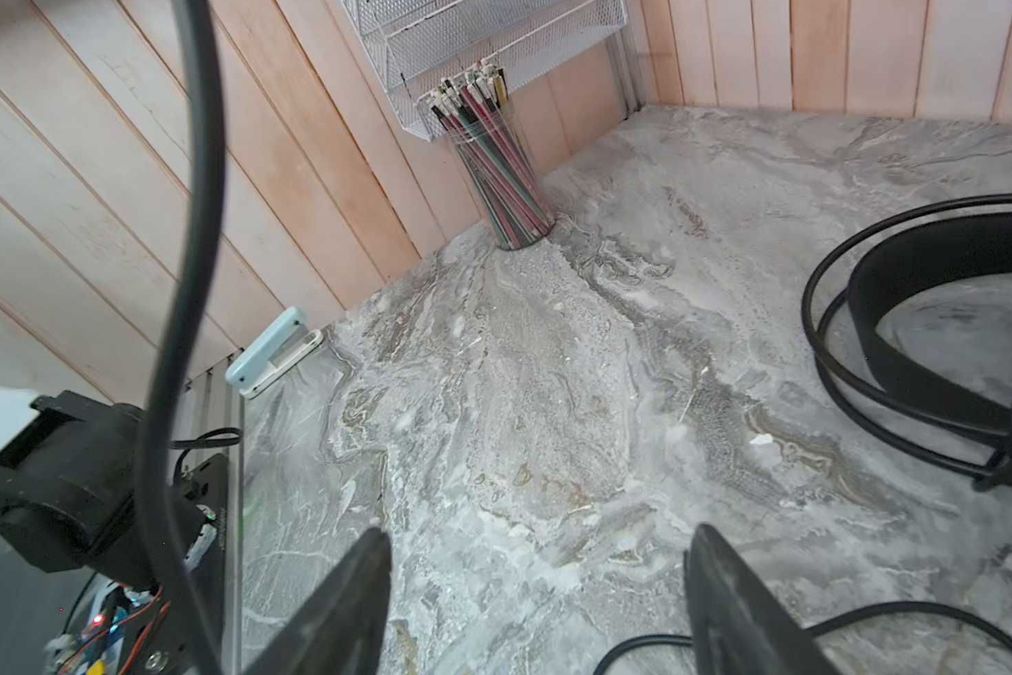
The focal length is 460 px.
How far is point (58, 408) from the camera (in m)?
0.308
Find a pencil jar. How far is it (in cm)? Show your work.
Position in the image: (482, 137)
Edges: (471, 100), (527, 245)
Apparent span = √((527 - 471)² + (245 - 100)²) = 155 px
Actual span ≈ 16.5 cm
Depth = focal length × actual span / apparent span = 460 × 16.5 / 155 = 49.0 cm
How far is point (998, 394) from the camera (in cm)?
24.7
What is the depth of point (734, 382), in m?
0.313
